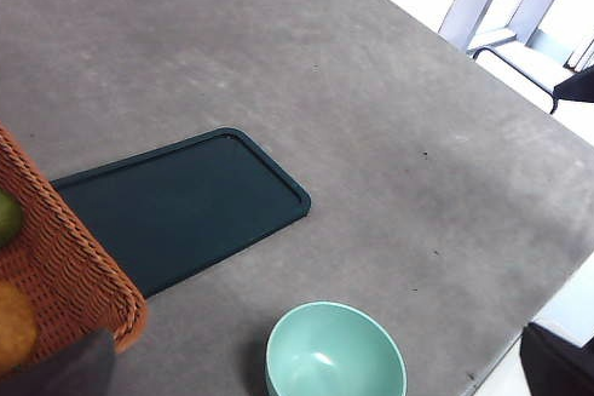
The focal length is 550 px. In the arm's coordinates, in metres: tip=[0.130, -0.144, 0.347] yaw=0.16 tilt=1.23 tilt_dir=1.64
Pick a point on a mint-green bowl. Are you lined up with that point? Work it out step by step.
Mint-green bowl: at (336, 380)
Going straight down, the gripper lands: below the picture
Offset right in the picture ~ 0.096 m
Offset up in the picture ~ 0.195 m
Picture right, in the arm's axes = (cos(yaw), sin(yaw)) = (cos(0.16), sin(0.16)) = (0.987, 0.159)
Picture up, in the arm's axes = (-sin(yaw), cos(yaw)) = (-0.159, 0.987)
Move = offset right * picture right + offset up * picture up = 0.096 * (0.987, 0.159) + 0.195 * (-0.159, 0.987) = (0.064, 0.208) m
Goal = tip + move = (0.130, -0.144) + (0.064, 0.208) = (0.194, 0.064) m
Length of the move = sqrt(0.064**2 + 0.208**2) = 0.218 m
Lined up (within 0.02 m)? 0.218 >= 0.02, so no
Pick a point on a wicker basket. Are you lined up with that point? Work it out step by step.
Wicker basket: at (78, 290)
Going straight down, the gripper lands: below the picture
Offset right in the picture ~ -0.130 m
Offset up in the picture ~ 0.222 m
Picture right, in the arm's axes = (cos(yaw), sin(yaw)) = (cos(0.16), sin(0.16)) = (0.987, 0.159)
Picture up, in the arm's axes = (-sin(yaw), cos(yaw)) = (-0.159, 0.987)
Move = offset right * picture right + offset up * picture up = -0.130 * (0.987, 0.159) + 0.222 * (-0.159, 0.987) = (-0.164, 0.198) m
Goal = tip + move = (0.130, -0.144) + (-0.164, 0.198) = (-0.034, 0.054) m
Length of the move = sqrt((-0.164)**2 + 0.198**2) = 0.257 m
Lined up (within 0.02 m)? 0.257 >= 0.02, so no
